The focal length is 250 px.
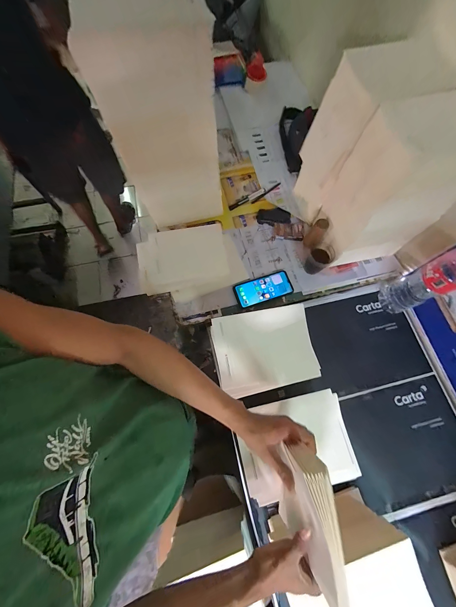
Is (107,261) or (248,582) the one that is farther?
(107,261)

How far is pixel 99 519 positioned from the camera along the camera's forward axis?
25.2cm

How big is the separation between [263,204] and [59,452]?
2.812 feet

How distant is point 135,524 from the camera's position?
0.959 feet

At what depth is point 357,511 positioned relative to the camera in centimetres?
55.2

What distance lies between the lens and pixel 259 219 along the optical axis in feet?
2.76

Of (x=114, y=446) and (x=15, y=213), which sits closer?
(x=114, y=446)

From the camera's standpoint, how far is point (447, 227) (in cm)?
64.5

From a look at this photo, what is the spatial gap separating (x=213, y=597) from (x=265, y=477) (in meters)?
0.20

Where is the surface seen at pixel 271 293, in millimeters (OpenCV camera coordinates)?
(131, -30, 740)

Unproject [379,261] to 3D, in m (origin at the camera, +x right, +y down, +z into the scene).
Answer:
(0.490, -0.136, 0.796)

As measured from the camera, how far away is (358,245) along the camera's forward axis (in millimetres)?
685

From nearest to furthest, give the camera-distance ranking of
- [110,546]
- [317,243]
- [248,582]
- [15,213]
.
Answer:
[110,546], [248,582], [317,243], [15,213]

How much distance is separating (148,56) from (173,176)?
335 millimetres

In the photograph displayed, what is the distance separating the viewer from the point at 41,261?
166.7 cm

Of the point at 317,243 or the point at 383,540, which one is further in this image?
the point at 317,243

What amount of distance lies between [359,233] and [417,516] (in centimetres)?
72.5

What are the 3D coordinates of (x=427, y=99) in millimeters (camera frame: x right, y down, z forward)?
(377, -385, 465)

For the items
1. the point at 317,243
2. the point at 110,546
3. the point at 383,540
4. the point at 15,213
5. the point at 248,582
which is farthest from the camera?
the point at 15,213

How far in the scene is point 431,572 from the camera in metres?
0.59

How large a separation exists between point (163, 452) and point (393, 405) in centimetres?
66.3

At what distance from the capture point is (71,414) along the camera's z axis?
8.94 inches

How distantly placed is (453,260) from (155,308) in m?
1.52
